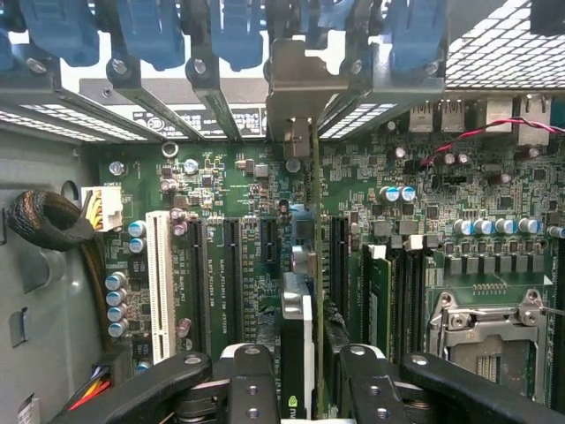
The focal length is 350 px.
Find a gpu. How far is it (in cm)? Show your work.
Pixel: (296, 336)
Endpoints: (281, 345), (313, 345)
Size in pixels = 313 − 281 = 32 px
True size ≈ 1.2 cm
Distance from the camera = focal length × true size ÷ size in pixels = 350 × 1.2 ÷ 32 = 13.1 cm
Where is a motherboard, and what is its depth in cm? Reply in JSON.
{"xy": [221, 255], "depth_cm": 20.2}
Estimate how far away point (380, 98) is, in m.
0.100
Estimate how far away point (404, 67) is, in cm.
8.9
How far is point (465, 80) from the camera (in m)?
0.155
